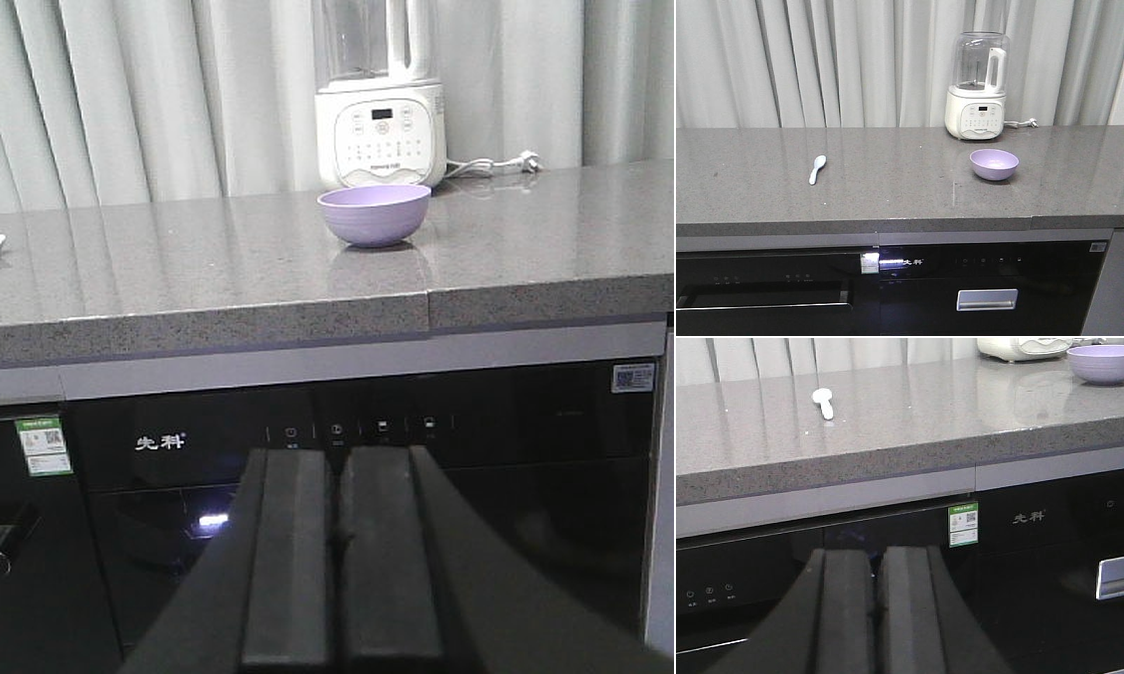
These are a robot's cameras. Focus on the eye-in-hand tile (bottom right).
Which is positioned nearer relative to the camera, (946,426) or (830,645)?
(830,645)

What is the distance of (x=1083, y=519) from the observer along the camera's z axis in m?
0.79

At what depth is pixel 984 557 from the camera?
29.98 inches

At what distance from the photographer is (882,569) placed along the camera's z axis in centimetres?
11.1

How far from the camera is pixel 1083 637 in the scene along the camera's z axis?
88.4 centimetres

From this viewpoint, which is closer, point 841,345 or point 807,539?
point 807,539

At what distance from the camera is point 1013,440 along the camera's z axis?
683 millimetres

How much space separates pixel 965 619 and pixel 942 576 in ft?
0.05

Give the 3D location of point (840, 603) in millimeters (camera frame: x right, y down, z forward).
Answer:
(-12, 19, 97)

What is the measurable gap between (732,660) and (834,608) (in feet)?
0.07

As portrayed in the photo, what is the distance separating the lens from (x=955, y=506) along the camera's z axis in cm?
70.6

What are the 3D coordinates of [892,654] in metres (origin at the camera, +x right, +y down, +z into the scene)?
(-0.001, 0.024, 0.083)

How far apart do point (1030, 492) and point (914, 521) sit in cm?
18.5

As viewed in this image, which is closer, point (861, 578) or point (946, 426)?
point (861, 578)

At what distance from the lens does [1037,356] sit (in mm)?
1125

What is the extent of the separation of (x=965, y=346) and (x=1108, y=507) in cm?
64.0

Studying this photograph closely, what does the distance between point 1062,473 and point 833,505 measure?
340 mm

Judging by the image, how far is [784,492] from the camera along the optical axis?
0.64 m

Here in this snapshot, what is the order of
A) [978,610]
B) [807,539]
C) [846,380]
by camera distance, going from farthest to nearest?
[846,380], [978,610], [807,539]

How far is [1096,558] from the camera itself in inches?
32.32

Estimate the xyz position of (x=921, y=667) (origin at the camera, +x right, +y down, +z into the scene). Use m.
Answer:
(0.003, 0.025, 0.080)

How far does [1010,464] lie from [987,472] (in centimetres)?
3.4

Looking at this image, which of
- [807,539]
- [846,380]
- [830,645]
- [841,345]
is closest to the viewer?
[830,645]
